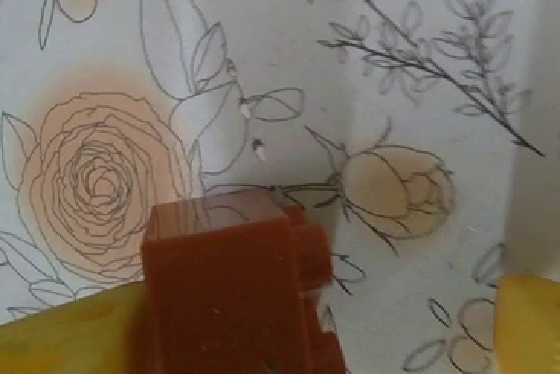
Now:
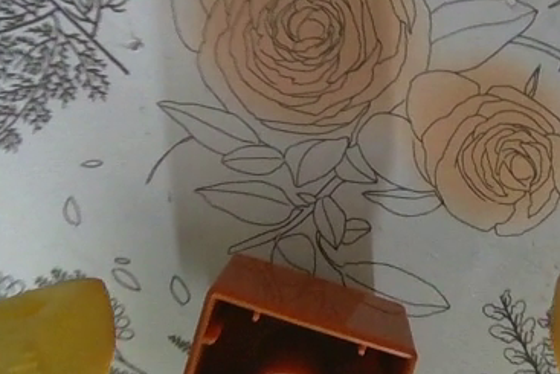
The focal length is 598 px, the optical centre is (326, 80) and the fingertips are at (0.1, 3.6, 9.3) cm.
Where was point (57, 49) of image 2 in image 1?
out of view
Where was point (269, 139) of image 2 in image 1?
[64, 278]
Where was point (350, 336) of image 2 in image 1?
out of view
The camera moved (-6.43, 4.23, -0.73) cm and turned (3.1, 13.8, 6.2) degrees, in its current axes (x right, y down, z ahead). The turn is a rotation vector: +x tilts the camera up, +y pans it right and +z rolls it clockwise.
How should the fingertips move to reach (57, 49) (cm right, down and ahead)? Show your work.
Same point in image 1: out of view, so can't triangulate
Estimated depth ~ 11.0 cm
Right of the camera = (x - centre x) * depth / focal length = (57 - 326) * 11.0 / 598 = -4.9 cm
Down from the camera = (y - centre y) * depth / focal length = (49 - 80) * 11.0 / 598 = -0.6 cm
Offset = (right, down, depth) - fingertips = (-4.9, -0.6, 11.0) - (0.1, 3.6, 9.3) = (-5.0, -4.2, 1.7) cm
Would closing now pinch that exact spot? no
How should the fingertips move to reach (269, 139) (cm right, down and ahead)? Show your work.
Same point in image 1: (64, 278)
Lens distortion: small
Without the rotation = (64, 278) rotated by (-3.1, -13.8, -6.2) degrees = (-110, 389)
Parallax in x = -110 - 269 = -379 px
Pixels from centre = -110 - 326 = -436 px
Depth = (focal length * move right - pixels from centre * move ahead) / parallax = (598 * (-6.43) - (-436) * (-0.73)) / (-379) = (-3845.14 - 318.28) / (-379) = -4163.42 / (-379) = 11.0 cm
Right of the camera = (x - centre x) * depth / focal length = (269 - 326) * 11.0 / 598 = -1.0 cm
Down from the camera = (y - centre y) * depth / focal length = (139 - 80) * 11.0 / 598 = 1.1 cm
Offset = (right, down, depth) - fingertips = (-1.0, 1.1, 11.0) - (0.1, 3.6, 9.3) = (-1.1, -2.5, 1.7) cm
Would closing now pinch that exact spot? no
